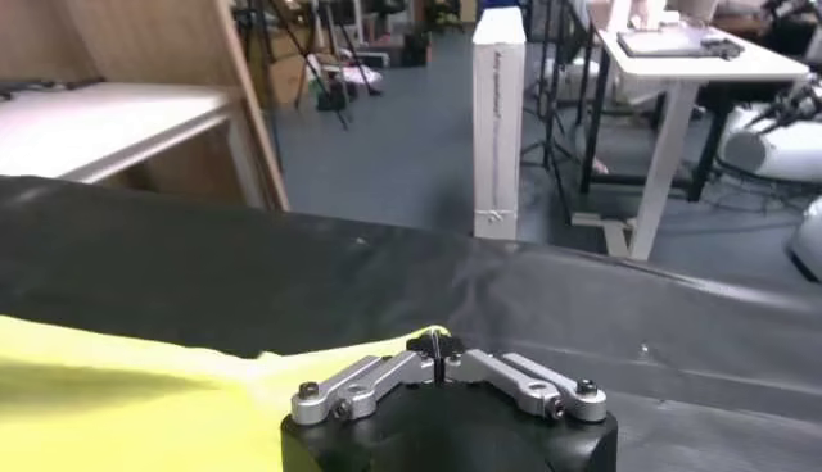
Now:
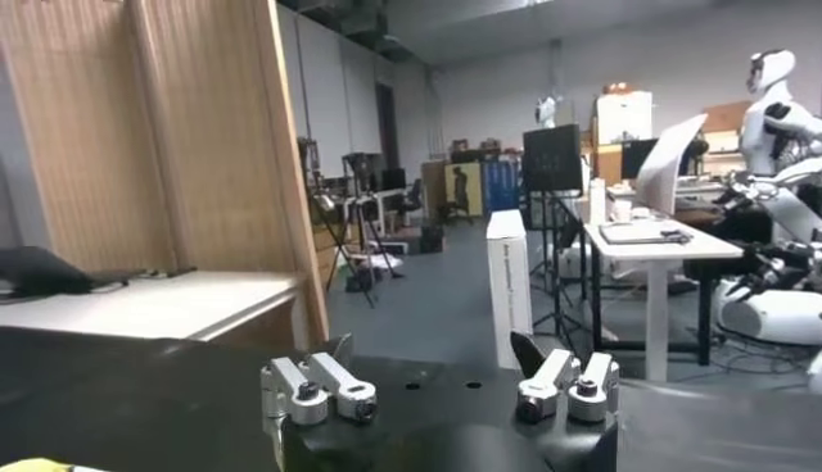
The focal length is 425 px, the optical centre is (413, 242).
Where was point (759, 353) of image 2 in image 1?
[753, 190]
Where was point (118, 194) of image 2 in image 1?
out of view
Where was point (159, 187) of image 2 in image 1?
out of view
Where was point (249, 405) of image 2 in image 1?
[105, 289]
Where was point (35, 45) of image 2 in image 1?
out of view
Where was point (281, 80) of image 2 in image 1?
out of view
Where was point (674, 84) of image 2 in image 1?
out of view
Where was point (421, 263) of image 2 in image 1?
[402, 78]
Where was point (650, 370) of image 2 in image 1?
[644, 209]
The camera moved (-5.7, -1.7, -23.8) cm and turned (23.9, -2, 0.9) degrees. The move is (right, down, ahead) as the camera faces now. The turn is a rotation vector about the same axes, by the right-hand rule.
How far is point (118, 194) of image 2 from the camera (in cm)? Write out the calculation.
In image 1: out of view, so can't triangulate
Depth by eye ≈ 200.7 cm
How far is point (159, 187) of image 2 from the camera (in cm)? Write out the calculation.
In image 1: out of view, so can't triangulate
Depth by eye ≈ 215.5 cm
